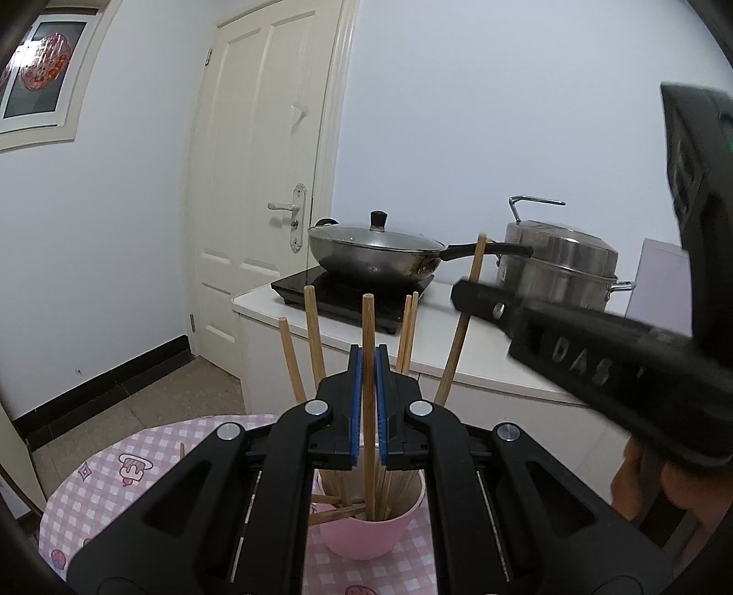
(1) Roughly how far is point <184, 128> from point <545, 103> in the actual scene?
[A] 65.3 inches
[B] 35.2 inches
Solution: [A] 65.3 inches
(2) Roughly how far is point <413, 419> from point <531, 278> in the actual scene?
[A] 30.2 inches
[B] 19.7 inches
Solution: [B] 19.7 inches
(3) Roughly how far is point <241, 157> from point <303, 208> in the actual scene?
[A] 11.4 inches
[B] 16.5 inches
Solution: [B] 16.5 inches
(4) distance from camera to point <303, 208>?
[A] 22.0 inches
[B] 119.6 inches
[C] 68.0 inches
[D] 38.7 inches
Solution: [D] 38.7 inches
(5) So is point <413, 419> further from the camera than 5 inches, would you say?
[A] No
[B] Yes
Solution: [A] No
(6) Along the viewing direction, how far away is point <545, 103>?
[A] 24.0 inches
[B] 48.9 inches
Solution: [A] 24.0 inches
